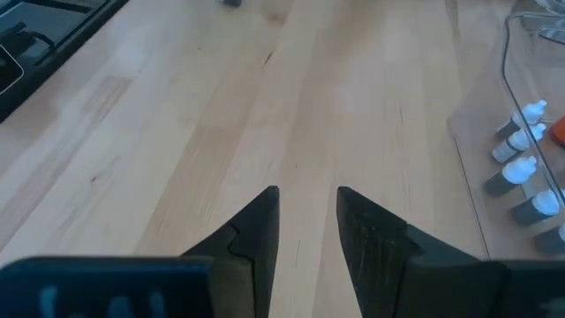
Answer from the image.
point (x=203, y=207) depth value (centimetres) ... 24
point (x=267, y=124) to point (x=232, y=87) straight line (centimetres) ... 7
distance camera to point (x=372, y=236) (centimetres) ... 7
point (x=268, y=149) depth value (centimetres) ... 28
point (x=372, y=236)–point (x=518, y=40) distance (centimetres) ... 50
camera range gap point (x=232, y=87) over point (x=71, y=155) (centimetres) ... 6
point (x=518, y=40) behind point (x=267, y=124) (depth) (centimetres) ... 11
